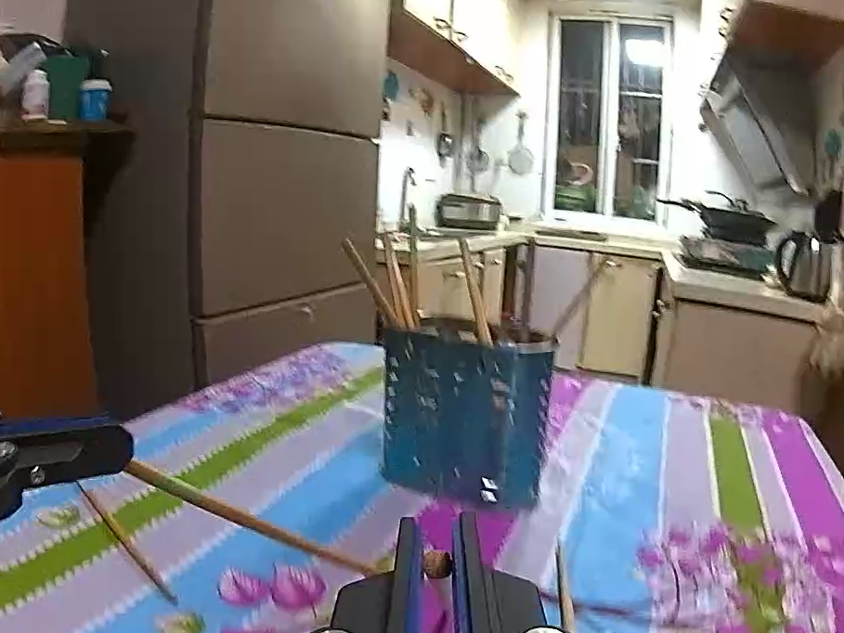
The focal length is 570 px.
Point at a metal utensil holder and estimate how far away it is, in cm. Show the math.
Location: (463, 407)
Opposite edges: (384, 406), (547, 419)
Span in the image = √((547 - 384)² + (419 - 406)²) = 164 px
Physical span ≈ 13.8 cm
Distance from the camera = focal length × physical span / span in the image = 570 × 13.8 / 164 = 48.0 cm
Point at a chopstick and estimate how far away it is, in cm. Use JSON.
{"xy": [97, 509], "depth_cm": 41.6}
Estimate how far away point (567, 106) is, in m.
3.280
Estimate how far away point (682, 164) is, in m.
3.081
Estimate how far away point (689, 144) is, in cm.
301.1
